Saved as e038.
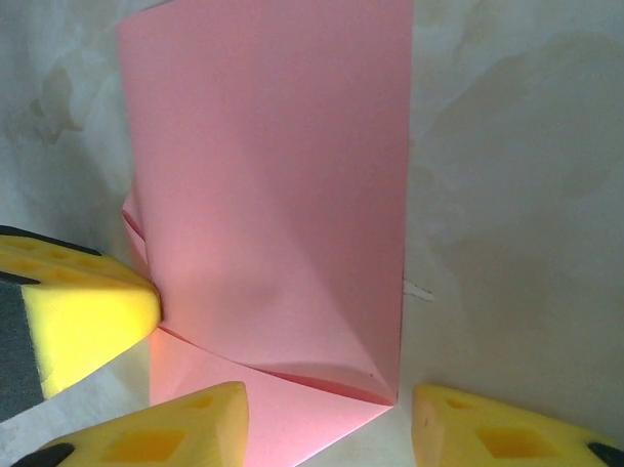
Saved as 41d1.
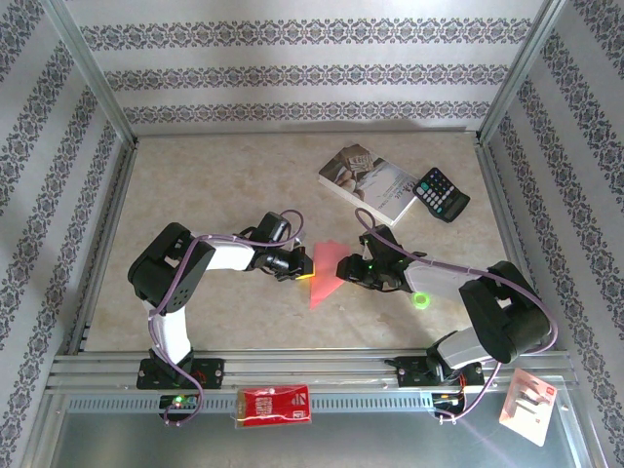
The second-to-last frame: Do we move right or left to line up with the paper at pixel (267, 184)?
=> left
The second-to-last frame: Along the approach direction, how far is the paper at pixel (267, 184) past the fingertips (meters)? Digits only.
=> 0.035
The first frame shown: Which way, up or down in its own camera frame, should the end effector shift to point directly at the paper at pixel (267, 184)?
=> up
